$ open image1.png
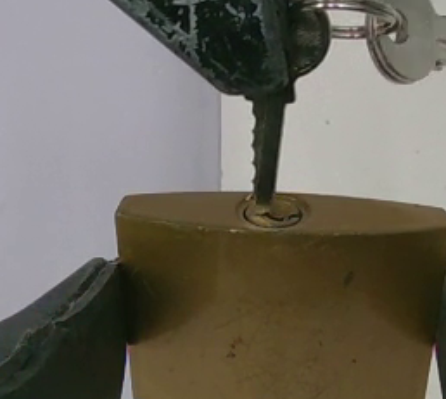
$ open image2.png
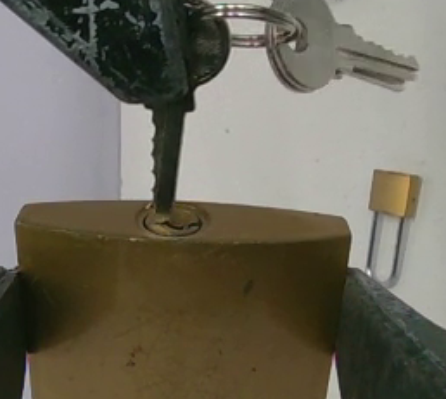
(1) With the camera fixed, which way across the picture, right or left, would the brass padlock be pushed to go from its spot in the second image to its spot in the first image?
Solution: Right
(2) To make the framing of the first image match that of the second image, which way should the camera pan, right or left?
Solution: Right
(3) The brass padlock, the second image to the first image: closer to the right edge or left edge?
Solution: Right edge
